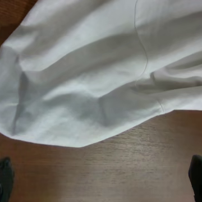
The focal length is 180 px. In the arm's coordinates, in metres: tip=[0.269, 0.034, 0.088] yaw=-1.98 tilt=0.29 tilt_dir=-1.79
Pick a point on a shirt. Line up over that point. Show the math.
Shirt: at (119, 73)
Spot straight below the gripper: (74, 98)
Offset right in the picture: about 0.045 m
Offset up in the picture: about 0.024 m
Picture right, in the arm's axes = (cos(yaw), sin(yaw)) = (cos(-1.98), sin(-1.98)) = (-0.398, -0.917)
Picture up, in the arm's axes = (-sin(yaw), cos(yaw)) = (0.917, -0.398)
Move = offset right * picture right + offset up * picture up = 0.045 * (-0.398, -0.917) + 0.024 * (0.917, -0.398) = (0.004, -0.051) m
Target = tip + move = (0.269, 0.034) + (0.004, -0.051) = (0.273, -0.017) m
Distance to move = sqrt(0.004^2 + (-0.051)^2) = 0.051 m
Already lined up (within 0.02 m)? 0.051 >= 0.02, so no
